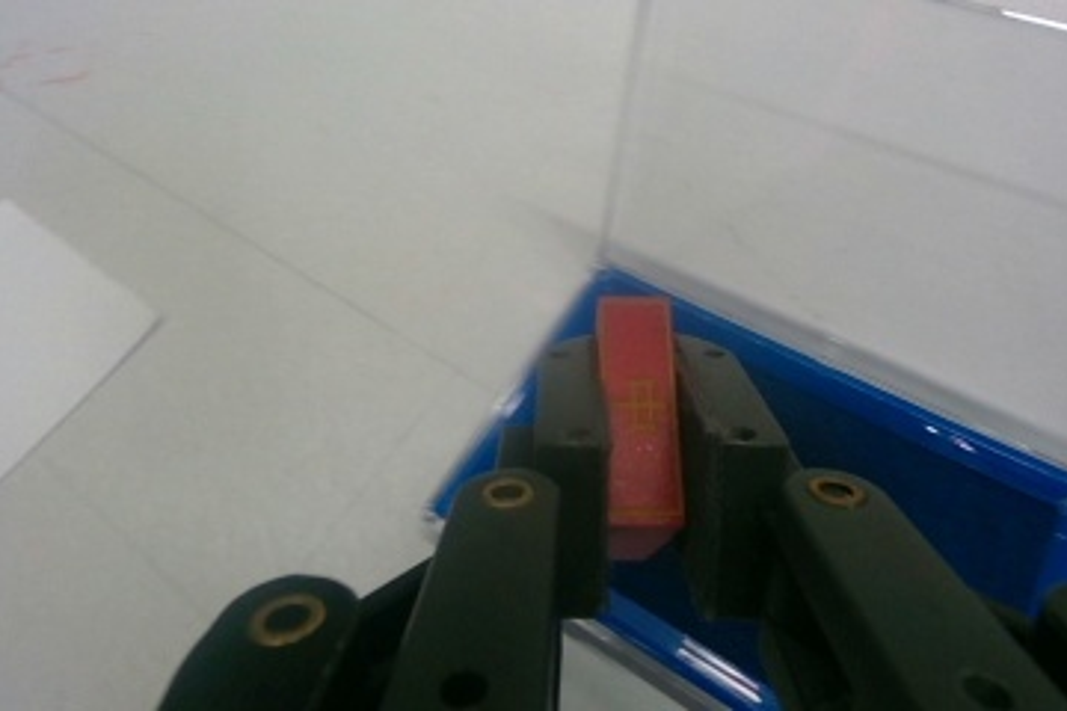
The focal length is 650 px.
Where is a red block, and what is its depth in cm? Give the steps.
Pixel: (632, 318)
Opposite edges: (632, 298), (649, 553)
Size in pixels = sqrt((649 - 632)^2 + (553 - 298)^2) = 256 px
Physical size: about 4.0 cm
Distance from the camera = focal length * physical size / size in pixels = 650 * 4.0 / 256 = 10.2 cm
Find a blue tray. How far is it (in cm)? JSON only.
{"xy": [1009, 511], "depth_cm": 14.5}
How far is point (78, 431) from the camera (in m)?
0.198
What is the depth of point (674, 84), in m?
0.240
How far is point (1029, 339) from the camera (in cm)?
17.8
